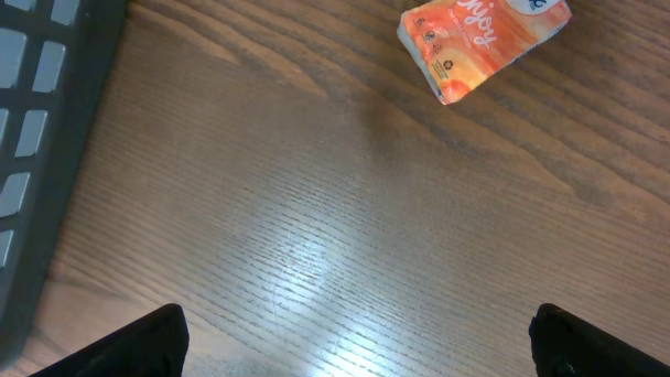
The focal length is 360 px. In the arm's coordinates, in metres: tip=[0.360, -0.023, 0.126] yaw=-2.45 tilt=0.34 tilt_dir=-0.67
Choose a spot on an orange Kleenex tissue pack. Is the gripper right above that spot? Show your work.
Orange Kleenex tissue pack: at (464, 36)
Spot straight below the gripper: (369, 225)
Offset right in the picture ≈ 0.048 m
Offset up in the picture ≈ 0.105 m
Picture right, in the arm's axes = (cos(yaw), sin(yaw)) = (cos(-2.45), sin(-2.45)) = (-0.770, -0.638)
Picture up, in the arm's axes = (-sin(yaw), cos(yaw)) = (0.638, -0.770)
Move = offset right * picture right + offset up * picture up = 0.048 * (-0.770, -0.638) + 0.105 * (0.638, -0.770) = (0.030, -0.111) m
Target = tip + move = (0.360, -0.023) + (0.030, -0.111) = (0.390, -0.134) m
Distance to move = sqrt(0.030^2 + (-0.111)^2) = 0.115 m
Lined up (within 0.02 m)? 0.115 >= 0.02, so no
